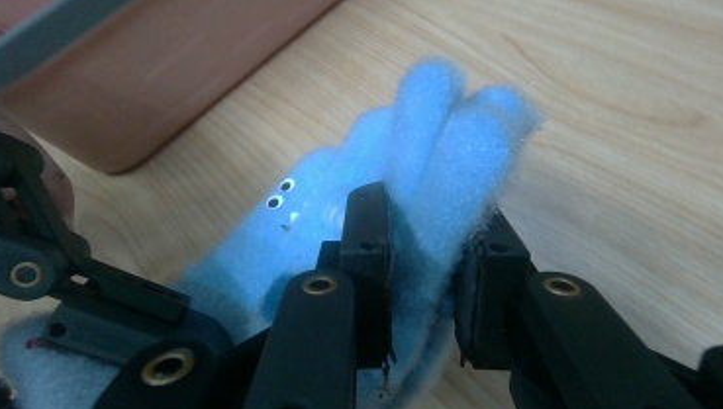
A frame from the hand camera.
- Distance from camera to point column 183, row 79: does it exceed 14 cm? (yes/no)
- yes
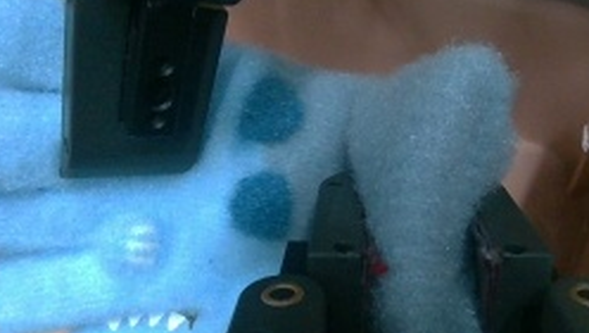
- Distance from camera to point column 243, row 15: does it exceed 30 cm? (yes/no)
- no
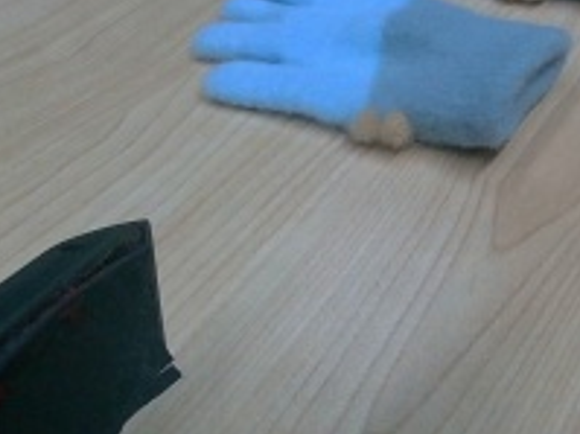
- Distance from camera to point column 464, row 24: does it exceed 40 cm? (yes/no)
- no
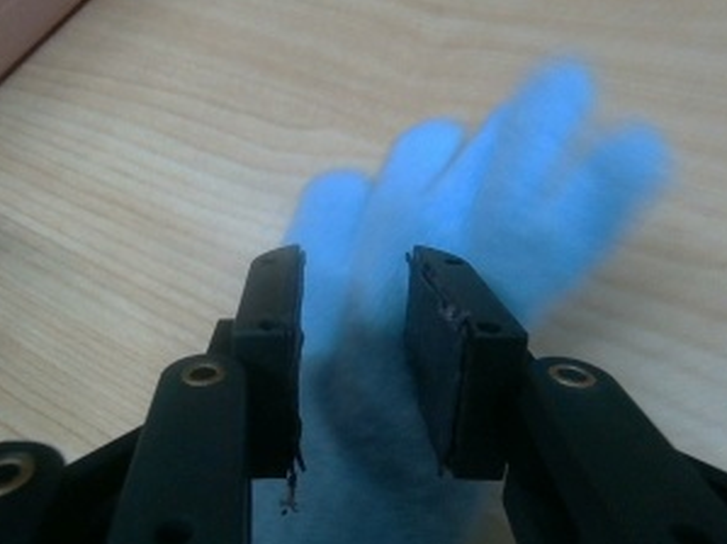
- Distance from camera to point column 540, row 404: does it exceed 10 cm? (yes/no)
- no
